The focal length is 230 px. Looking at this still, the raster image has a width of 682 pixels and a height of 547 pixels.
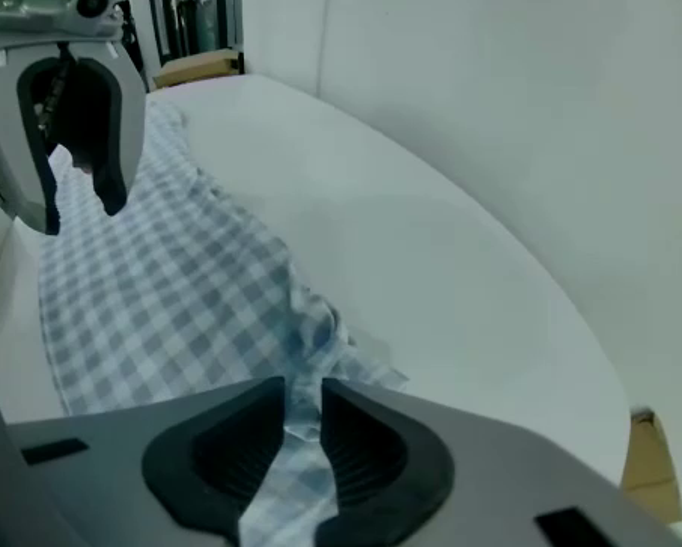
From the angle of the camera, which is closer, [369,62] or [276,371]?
[276,371]

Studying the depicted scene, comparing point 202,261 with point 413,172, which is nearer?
point 202,261

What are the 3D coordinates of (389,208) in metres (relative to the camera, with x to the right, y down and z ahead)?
(0.051, -0.067, 0.235)

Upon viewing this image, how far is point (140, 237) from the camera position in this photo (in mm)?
142

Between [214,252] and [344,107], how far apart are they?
49.7 centimetres

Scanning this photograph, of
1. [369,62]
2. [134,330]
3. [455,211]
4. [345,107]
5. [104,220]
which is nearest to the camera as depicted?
[134,330]

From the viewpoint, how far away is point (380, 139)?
13.56 inches

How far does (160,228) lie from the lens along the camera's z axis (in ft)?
0.50

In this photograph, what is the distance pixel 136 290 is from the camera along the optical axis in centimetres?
11.9

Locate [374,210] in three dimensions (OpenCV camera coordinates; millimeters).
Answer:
(34, -64, 227)

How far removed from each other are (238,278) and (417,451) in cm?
13.7

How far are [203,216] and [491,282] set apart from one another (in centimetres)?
27.0

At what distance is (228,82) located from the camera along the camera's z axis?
19.21 inches

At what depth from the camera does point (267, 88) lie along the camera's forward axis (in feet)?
1.52

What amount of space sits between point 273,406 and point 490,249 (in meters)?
0.25

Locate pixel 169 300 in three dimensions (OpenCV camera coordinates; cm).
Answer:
(-11.1, 1.8, 12.3)

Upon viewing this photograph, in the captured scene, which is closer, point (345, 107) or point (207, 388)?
point (207, 388)

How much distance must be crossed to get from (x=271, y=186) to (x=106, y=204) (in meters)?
0.16

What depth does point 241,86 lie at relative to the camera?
45.9 cm

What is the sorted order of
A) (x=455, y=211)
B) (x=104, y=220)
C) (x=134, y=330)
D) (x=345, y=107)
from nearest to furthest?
(x=134, y=330), (x=104, y=220), (x=455, y=211), (x=345, y=107)

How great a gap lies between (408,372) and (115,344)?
19.1 cm

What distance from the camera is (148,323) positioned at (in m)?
0.11

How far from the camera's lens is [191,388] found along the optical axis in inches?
4.01
